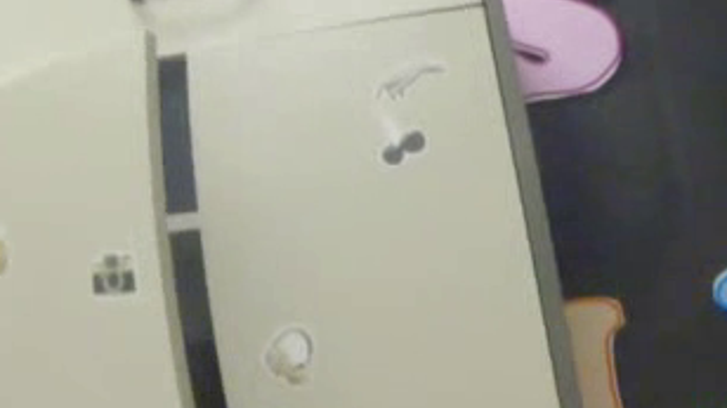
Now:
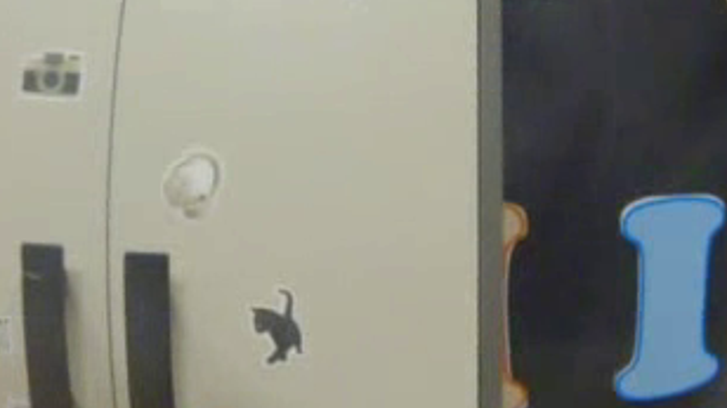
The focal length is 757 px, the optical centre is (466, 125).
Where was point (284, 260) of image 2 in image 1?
[383, 407]
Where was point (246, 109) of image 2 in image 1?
[325, 280]
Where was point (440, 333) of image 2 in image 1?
out of view
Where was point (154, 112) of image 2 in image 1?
[247, 293]
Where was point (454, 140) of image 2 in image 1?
[513, 278]
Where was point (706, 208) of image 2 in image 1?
out of view
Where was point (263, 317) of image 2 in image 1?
out of view
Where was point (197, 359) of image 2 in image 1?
out of view
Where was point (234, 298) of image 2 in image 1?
out of view
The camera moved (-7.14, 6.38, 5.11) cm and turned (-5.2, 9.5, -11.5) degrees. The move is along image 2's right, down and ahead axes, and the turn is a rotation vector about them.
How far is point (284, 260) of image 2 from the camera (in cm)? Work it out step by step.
In image 1: (383, 407)
Lens distortion: too large to triangulate
Estimated depth ≈ 48.0 cm
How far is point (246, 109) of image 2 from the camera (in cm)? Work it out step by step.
In image 1: (325, 280)
Lens distortion: too large to triangulate
Estimated depth ≈ 49.3 cm
